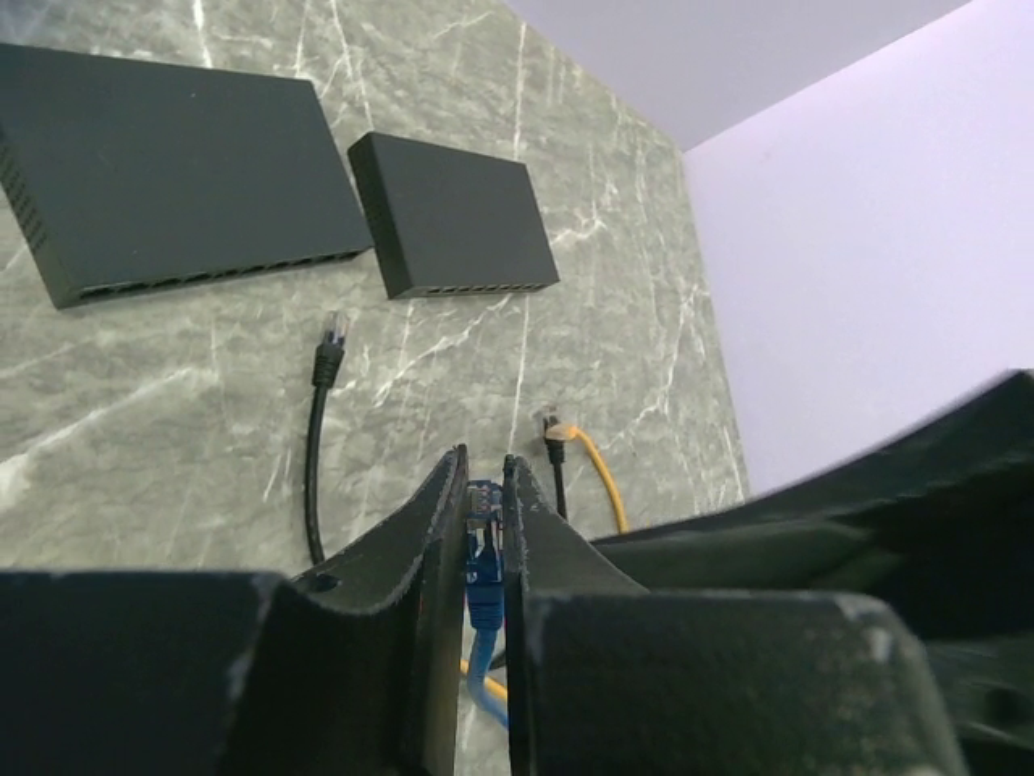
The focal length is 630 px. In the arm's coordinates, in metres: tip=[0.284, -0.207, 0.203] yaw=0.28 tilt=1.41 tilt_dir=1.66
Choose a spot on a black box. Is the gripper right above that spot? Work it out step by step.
Black box: pixel (149, 173)
Spot straight below the gripper: (158, 557)
Error right in the picture ≈ -0.053 m
Error up in the picture ≈ 0.153 m
Picture right, in the arm's axes = (cos(yaw), sin(yaw)) = (cos(0.28), sin(0.28)) = (0.961, 0.276)
Picture up, in the arm's axes = (-sin(yaw), cos(yaw)) = (-0.276, 0.961)
Move = error right × picture right + error up × picture up = -0.053 × (0.961, 0.276) + 0.153 × (-0.276, 0.961) = (-0.093, 0.132) m
New position = tip + move = (0.284, -0.207) + (-0.093, 0.132) = (0.191, -0.075) m
Length of the move = √((-0.093)² + 0.132²) = 0.161 m
Lined up (within 0.02 m)? 0.161 ≥ 0.02, so no
